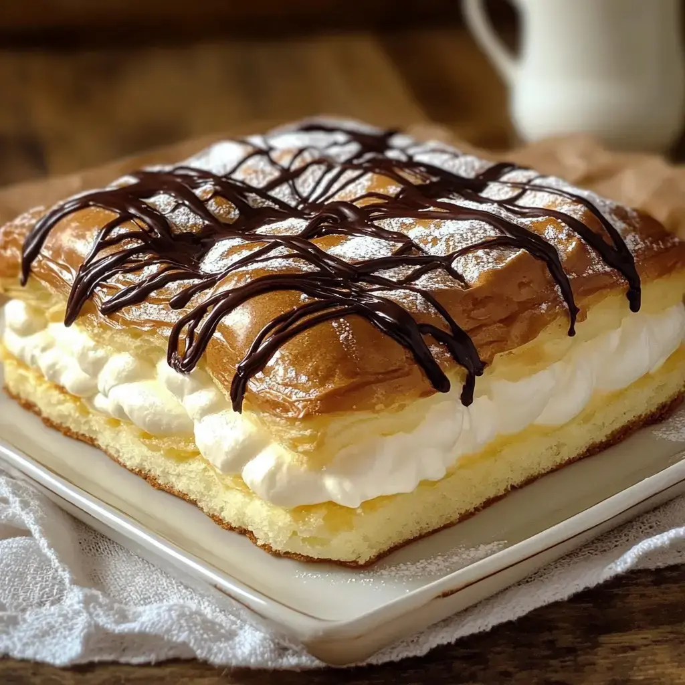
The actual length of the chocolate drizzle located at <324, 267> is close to 7.9 inches.
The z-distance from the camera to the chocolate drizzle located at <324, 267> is 19.3 inches.
